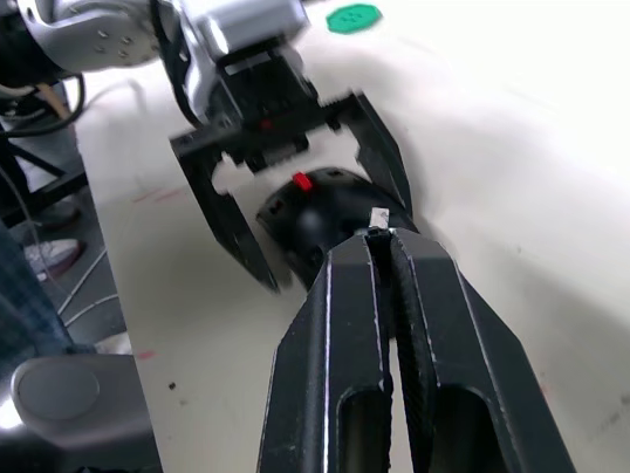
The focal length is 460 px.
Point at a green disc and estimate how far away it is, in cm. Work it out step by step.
Location: (353, 18)
Endpoints: (328, 25), (378, 11)
Size in the image = sqrt((378 - 328)^2 + (25 - 11)^2) = 52 px
Real size: about 4.4 cm
Depth = focal length * real size / size in the image = 460 * 4.4 / 52 = 38.9 cm
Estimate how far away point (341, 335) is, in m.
0.064
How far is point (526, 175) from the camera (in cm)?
23.9
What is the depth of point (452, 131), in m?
0.273
